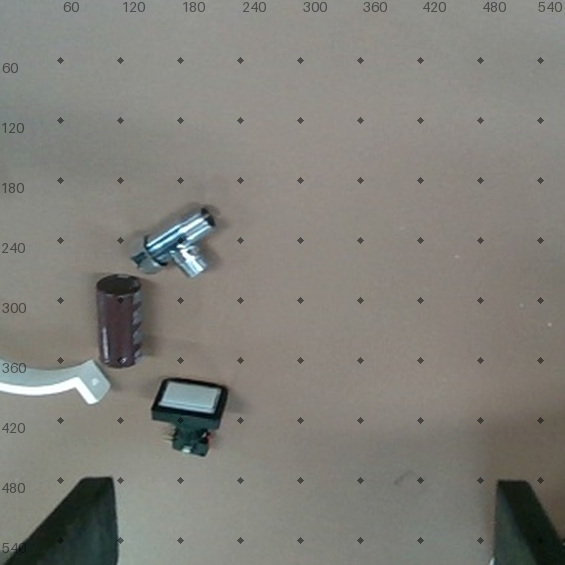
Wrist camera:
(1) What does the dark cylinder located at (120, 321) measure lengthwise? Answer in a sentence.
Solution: Physically, the dark cylinder located at (120, 321) is about 6.7 cm in length.
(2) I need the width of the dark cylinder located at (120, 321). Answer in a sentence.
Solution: The width across the dark cylinder located at (120, 321) works out to 3.0 cm.
